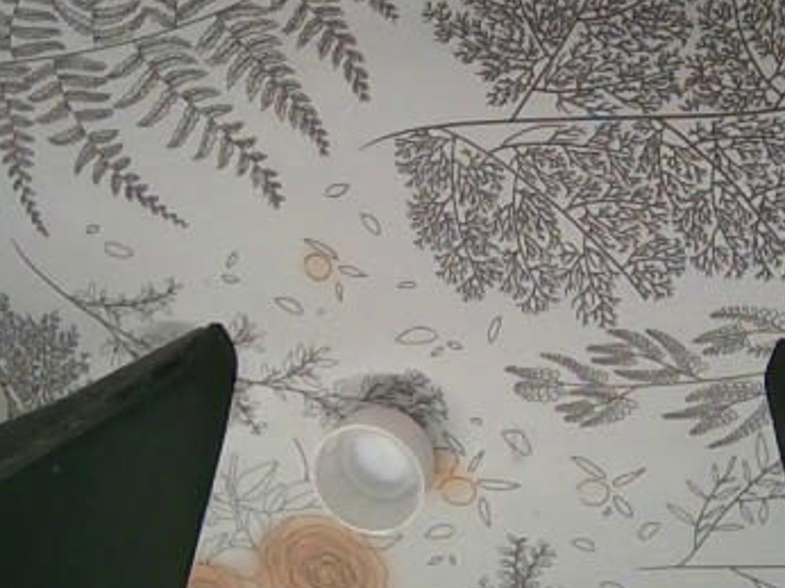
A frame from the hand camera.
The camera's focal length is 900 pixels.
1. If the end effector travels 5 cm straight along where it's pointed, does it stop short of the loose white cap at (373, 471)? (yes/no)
no
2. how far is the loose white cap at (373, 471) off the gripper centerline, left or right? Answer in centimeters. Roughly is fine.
3 cm to the left
